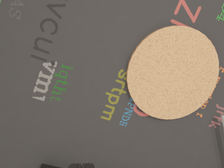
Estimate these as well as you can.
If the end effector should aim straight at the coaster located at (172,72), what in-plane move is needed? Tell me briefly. Shift it 0.079 m to the right and 0.019 m up.
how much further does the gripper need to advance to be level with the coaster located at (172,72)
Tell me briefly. About 0.107 m along the axis.
